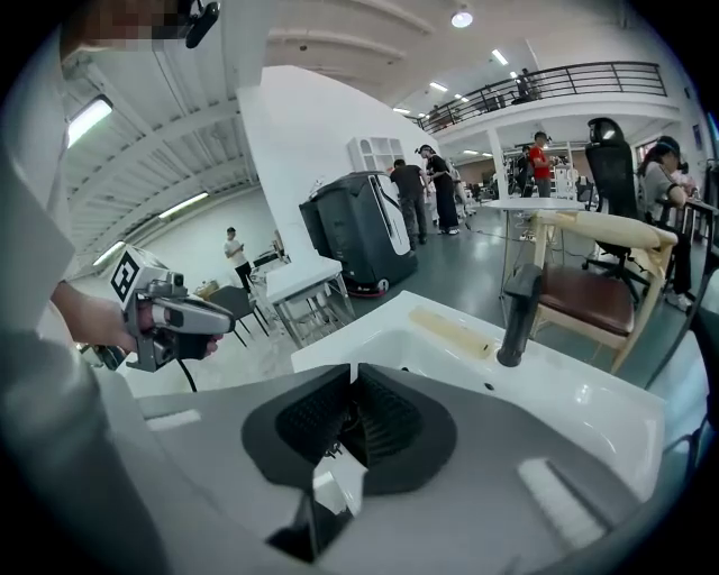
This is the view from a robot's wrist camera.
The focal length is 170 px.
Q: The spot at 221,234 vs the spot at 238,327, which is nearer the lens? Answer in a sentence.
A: The spot at 238,327 is in front.
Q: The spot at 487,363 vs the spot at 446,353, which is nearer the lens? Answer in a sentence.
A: The spot at 487,363 is in front.
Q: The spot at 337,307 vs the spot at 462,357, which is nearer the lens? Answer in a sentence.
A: The spot at 462,357 is in front.
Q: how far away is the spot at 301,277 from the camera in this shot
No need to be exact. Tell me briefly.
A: Around 1019 mm.
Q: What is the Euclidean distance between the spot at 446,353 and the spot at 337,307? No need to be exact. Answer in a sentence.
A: My estimate is 1397 mm.
